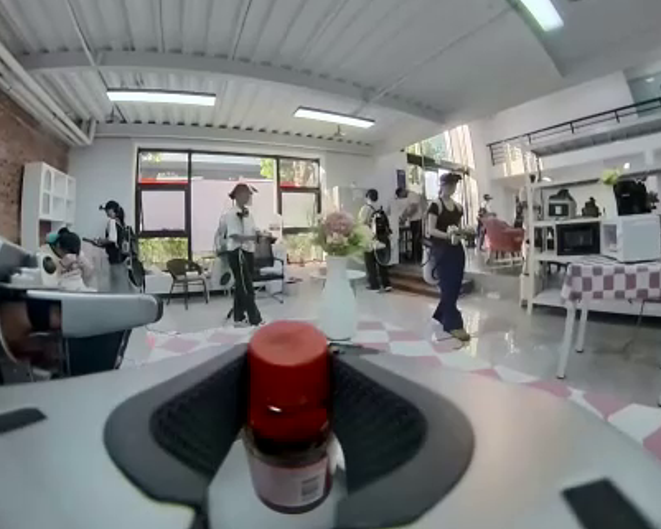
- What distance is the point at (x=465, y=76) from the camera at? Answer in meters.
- Roughly 2.539 meters
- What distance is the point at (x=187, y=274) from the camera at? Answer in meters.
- Roughly 3.469 meters
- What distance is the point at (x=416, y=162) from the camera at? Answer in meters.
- Roughly 5.540 meters
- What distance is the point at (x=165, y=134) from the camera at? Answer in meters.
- Roughly 3.179 meters
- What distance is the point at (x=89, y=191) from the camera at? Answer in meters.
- Roughly 2.762 meters
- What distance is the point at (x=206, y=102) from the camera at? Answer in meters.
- Roughly 2.204 meters
